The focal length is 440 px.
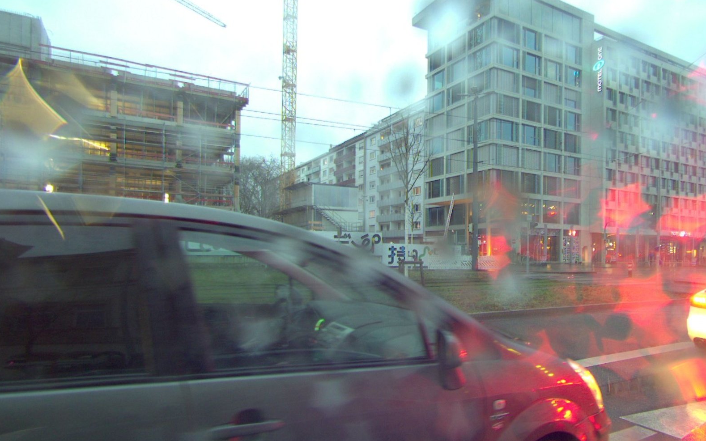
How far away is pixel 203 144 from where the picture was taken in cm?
4931

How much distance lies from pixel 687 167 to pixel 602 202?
949 inches

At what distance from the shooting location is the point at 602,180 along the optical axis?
61.8 metres

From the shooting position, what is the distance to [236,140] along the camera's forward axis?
45.3 metres

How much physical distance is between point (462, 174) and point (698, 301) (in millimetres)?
55233

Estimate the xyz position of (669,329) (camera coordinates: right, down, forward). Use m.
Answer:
(4.15, 1.37, 5.53)

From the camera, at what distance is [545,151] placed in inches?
2335

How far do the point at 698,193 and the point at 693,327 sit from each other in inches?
3520

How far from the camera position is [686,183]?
7363 centimetres

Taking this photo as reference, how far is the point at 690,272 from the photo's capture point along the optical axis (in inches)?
218

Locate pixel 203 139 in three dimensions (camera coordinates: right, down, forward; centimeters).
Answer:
(-1448, -749, 4406)

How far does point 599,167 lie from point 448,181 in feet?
71.9

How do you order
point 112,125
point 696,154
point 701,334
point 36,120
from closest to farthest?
1. point 701,334
2. point 36,120
3. point 112,125
4. point 696,154

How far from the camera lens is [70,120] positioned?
4087 centimetres

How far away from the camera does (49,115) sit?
1447 inches

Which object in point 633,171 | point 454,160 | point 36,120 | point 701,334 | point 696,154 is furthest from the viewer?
point 696,154

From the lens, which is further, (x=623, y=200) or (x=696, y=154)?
(x=696, y=154)

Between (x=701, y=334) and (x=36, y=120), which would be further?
(x=36, y=120)

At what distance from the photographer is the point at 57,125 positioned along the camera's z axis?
4338 centimetres

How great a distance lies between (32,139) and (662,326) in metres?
45.0

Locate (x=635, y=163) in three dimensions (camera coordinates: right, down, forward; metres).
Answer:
(43.13, -8.31, 65.80)

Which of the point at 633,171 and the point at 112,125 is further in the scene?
the point at 633,171

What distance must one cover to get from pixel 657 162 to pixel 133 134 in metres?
74.1
